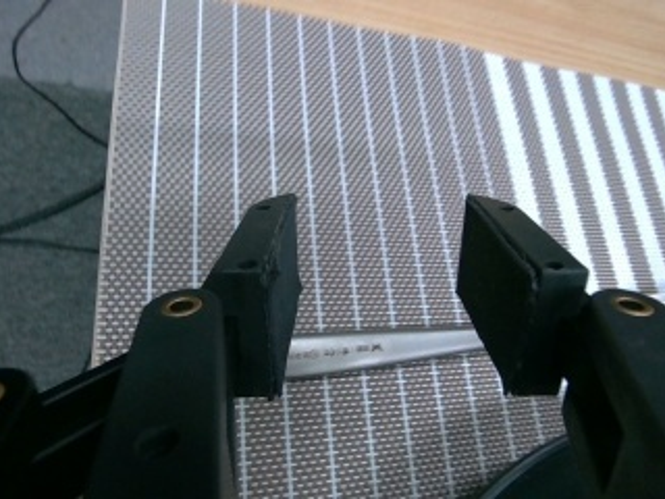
**How far does the spot at pixel (34,23) lie from the point of view of this shot?**
Somewhere near 0.848 m.

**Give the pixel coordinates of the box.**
I can't see the box here.

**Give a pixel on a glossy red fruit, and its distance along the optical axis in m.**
The camera can't see the glossy red fruit from here.

